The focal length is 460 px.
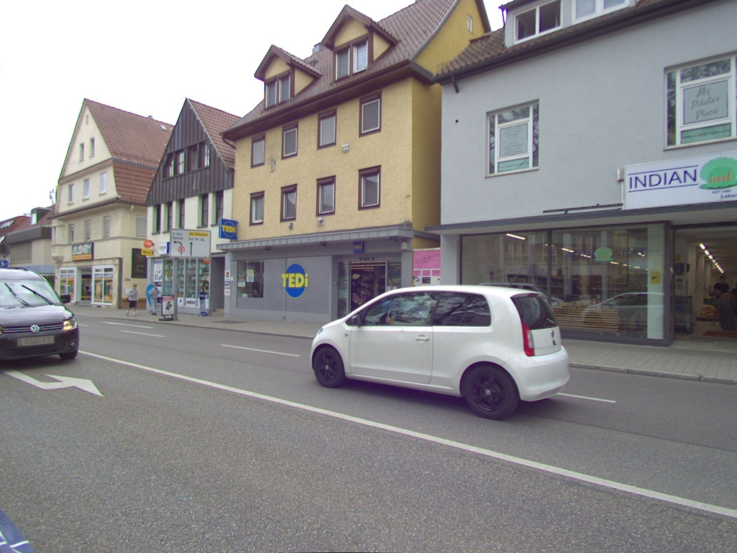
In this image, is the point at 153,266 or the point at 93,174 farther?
the point at 93,174

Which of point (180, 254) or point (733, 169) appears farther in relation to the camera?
point (180, 254)

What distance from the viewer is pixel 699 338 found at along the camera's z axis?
1186 cm

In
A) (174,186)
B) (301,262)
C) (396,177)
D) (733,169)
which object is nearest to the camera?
(733,169)

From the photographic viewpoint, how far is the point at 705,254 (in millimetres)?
22299

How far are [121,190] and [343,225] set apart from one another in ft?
67.4

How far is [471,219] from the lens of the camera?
1432 centimetres

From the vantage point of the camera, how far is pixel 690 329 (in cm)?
1487

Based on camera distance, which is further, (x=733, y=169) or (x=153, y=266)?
(x=153, y=266)

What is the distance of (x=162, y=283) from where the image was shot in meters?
26.5

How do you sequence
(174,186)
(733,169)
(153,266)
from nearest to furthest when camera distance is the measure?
(733,169)
(174,186)
(153,266)

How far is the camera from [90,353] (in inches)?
377

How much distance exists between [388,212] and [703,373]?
34.1 ft

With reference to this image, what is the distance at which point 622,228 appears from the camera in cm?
1371

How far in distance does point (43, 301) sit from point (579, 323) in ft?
33.7

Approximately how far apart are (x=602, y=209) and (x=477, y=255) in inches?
171

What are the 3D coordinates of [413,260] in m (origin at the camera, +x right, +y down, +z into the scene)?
(1.50, -0.53, 15.62)

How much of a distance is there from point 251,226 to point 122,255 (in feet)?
46.9

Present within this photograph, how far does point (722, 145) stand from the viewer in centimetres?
1067

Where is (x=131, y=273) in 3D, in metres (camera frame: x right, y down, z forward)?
(-16.18, -0.21, 30.55)

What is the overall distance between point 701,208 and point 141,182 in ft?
105

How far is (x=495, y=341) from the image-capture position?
4996 millimetres

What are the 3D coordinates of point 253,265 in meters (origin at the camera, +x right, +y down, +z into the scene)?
(-5.83, -0.54, 22.87)
